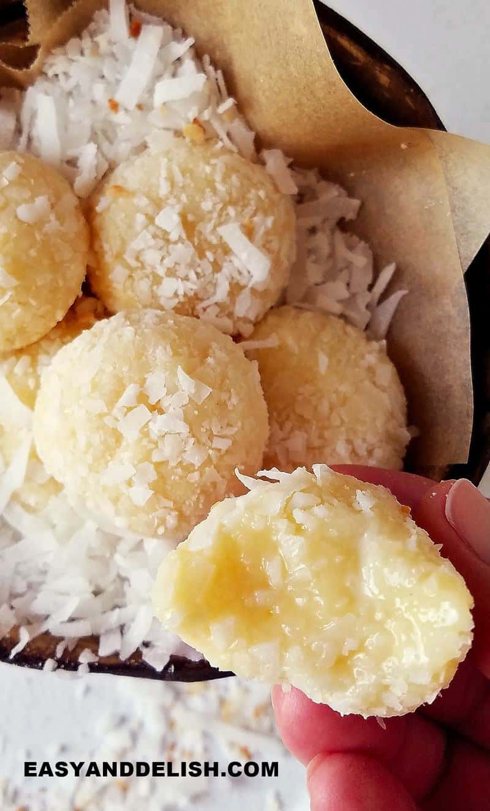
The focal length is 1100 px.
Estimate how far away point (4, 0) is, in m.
0.174
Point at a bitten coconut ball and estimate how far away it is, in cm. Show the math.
Pixel: (321, 594)
Edge pixels: (170, 552), (470, 640)
Span in pixels = √((470 - 170)² + (640 - 552)²) = 313 px
Actual span ≈ 3.6 cm
Distance from the camera = focal length · actual span / span in pixels = 1100 · 3.6 / 313 = 12.7 cm
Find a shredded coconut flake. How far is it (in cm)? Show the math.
Pixel: (140, 67)
Edge pixels: (125, 106), (155, 25)
Span in pixels = √((155 - 125)² + (106 - 25)²) = 86 px
Actual span ≈ 1.4 cm
Distance from the camera = focal length · actual span / span in pixels = 1100 · 1.4 / 86 = 17.9 cm
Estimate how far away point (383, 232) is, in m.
0.188
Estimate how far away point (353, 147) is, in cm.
18.2
